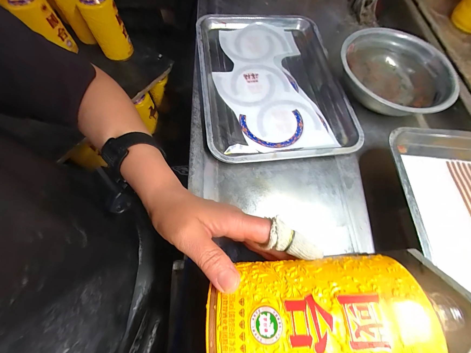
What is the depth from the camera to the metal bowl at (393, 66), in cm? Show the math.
Opposite edges: (343, 74), (457, 74)
Physical span across the view ≈ 21.5 cm
Span in pixels = 457 − 343 = 114 px
Focal length ≈ 210 px
Distance from the camera = focal length × physical span / span in pixels = 210 × 21.5 / 114 = 39.6 cm
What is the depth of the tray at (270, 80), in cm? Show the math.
Opposite edges: (204, 129), (362, 130)
Physical span across the view ≈ 30.8 cm
Span in pixels = √((362 − 204)² + (130 − 129)²) = 158 px
Distance from the camera = focal length × physical span / span in pixels = 210 × 30.8 / 158 = 40.9 cm
